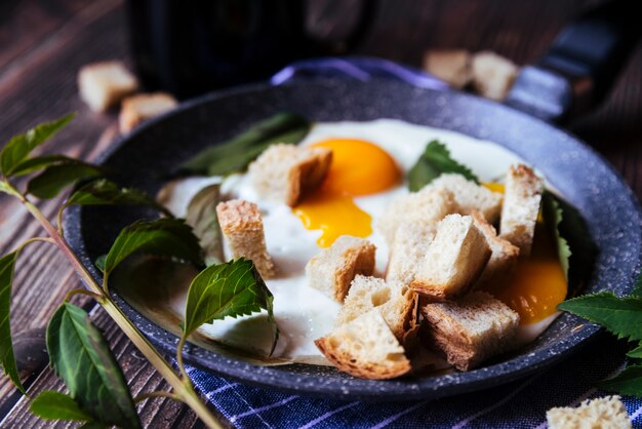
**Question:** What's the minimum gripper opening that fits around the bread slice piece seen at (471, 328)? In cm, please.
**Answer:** I'd put it at 2.6 centimetres.

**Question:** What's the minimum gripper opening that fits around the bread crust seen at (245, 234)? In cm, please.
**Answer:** I'd put it at 1.4 centimetres.

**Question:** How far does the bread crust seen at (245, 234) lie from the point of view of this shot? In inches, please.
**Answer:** The camera is 16.4 inches from the bread crust seen at (245, 234).

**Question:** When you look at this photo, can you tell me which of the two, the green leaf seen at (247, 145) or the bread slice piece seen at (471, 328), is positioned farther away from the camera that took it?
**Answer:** The green leaf is deeper.

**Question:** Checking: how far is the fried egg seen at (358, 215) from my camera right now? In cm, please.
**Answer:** Approximately 46.3 centimetres.

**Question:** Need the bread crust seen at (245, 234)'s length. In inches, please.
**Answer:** I'd guess 1.3 inches.

